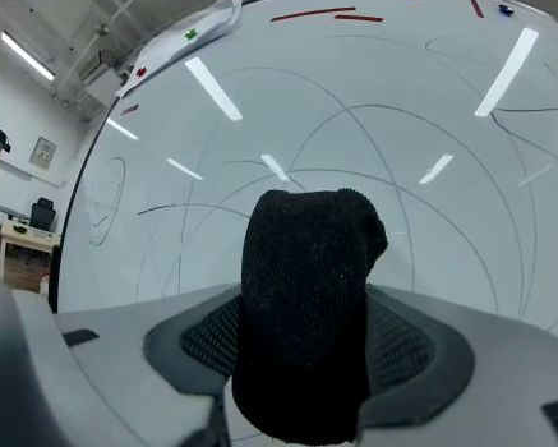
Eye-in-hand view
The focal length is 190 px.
> the eraser at <309, 300> further than 6 centimetres from cam
yep
> Find the depth of pixel <229, 293>.
10.5 centimetres
> I want to know how far the eraser at <309, 300> is from pixel <225, 41>.
36.4 centimetres
> Which object lies further away from the lens, pixel <236, 286> or pixel <264, 30>?
pixel <264, 30>
> depth check: pixel <183, 104> beyond pixel <299, 307>?
yep
> Report the depth value at pixel <225, 41>.
22.4 centimetres
> Please estimate how far pixel <299, 307> lies from pixel <367, 351>.
5.0 centimetres
> At what distance from the camera does pixel <367, 351> appear?
9.3 centimetres
